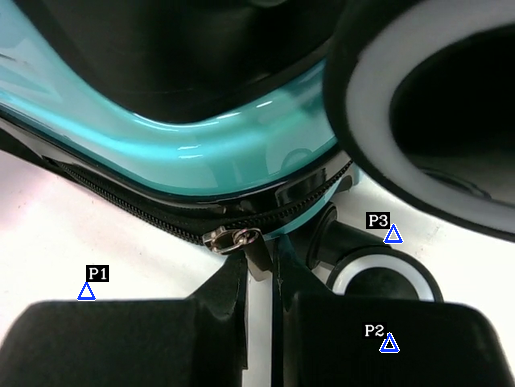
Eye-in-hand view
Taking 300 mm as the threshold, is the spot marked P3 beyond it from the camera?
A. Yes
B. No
B. No
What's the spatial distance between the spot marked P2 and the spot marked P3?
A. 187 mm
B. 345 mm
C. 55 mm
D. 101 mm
A. 187 mm
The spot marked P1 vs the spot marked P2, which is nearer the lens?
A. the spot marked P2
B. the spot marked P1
A. the spot marked P2
